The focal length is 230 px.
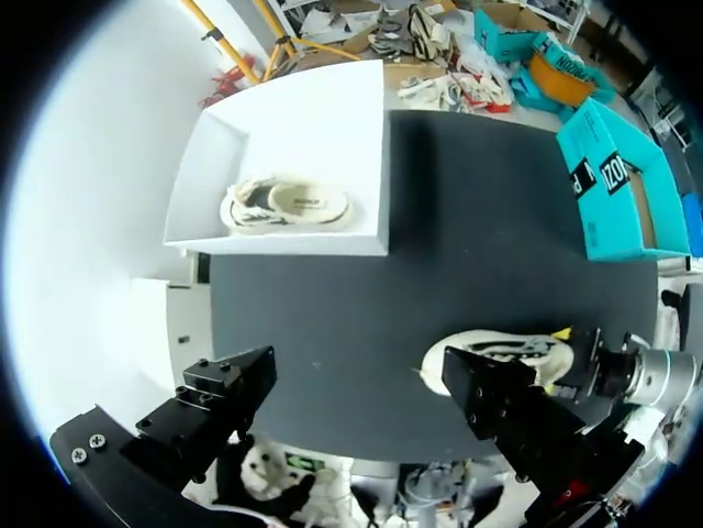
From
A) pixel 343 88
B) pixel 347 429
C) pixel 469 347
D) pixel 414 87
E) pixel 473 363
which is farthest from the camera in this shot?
pixel 414 87

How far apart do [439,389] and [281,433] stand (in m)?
0.338

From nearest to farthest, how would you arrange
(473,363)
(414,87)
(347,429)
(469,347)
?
1. (473,363)
2. (469,347)
3. (347,429)
4. (414,87)

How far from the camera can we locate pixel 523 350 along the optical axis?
25.0 cm

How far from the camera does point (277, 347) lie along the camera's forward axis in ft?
1.287

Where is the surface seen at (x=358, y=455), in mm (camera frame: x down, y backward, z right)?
(357, -344, 0)

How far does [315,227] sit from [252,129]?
1.037ft

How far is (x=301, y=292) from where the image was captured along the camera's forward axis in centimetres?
38.9

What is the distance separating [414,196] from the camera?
1.196 feet

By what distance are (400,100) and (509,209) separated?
1227 mm

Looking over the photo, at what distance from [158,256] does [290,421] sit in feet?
4.070

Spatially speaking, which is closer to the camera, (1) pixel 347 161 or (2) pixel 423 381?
(2) pixel 423 381

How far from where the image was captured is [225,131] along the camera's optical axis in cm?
40.7

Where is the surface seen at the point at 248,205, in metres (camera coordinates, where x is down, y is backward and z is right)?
(-0.114, -0.362, -0.191)

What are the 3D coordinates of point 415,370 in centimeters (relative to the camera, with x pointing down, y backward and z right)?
(15.9, -34.1, 9.2)

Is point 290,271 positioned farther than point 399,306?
Yes

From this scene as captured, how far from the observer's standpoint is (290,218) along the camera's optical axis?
1.068 feet

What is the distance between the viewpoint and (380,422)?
34.3 cm

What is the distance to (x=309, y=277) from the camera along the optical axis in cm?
38.8

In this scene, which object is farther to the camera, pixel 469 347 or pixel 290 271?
pixel 290 271

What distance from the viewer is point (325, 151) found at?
1.317 ft

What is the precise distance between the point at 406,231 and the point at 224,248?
0.308 m

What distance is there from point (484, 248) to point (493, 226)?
43 millimetres
